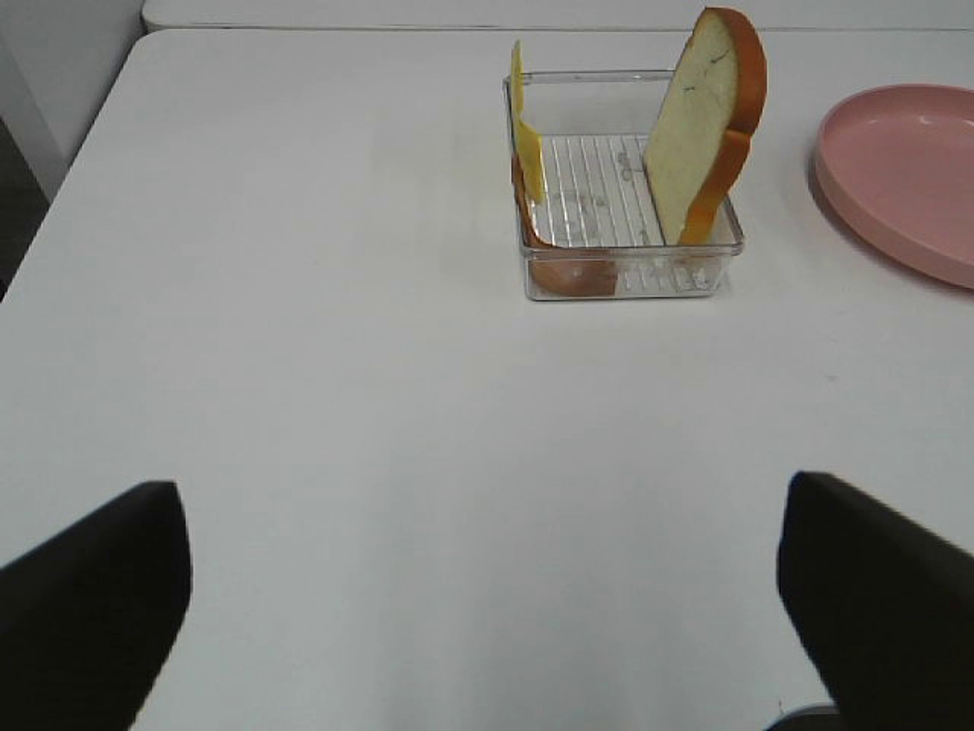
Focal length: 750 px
Question: Sideways distance, fingertips to the bread at pixel column 708, row 118? Use a full sentence.
Answer: To be in line with the bread at pixel column 708, row 118, the fingertips should slide 5.5 inches right.

Question: If I'm looking through this camera, how far away is the bread at pixel column 708, row 118? Use a full sentence.
Answer: The camera is separated from the bread at pixel column 708, row 118 by 17.8 inches.

